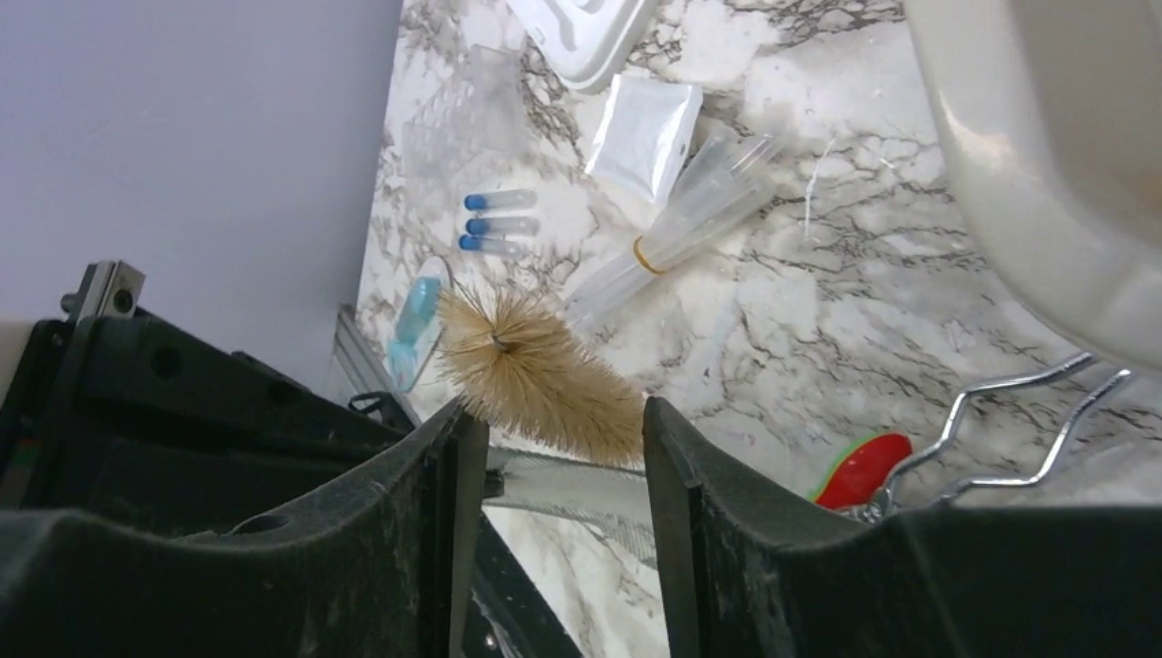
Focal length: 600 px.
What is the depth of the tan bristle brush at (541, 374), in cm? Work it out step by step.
True size: about 3.4 cm
Edge pixels: (519, 433), (562, 321)
Apparent size = sqrt((562 - 519)^2 + (433 - 321)^2) = 120 px
Distance = focal length * true size / apparent size = 600 * 3.4 / 120 = 17.0 cm
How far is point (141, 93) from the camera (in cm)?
56.5
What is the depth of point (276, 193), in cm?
66.6
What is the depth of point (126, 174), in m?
0.585
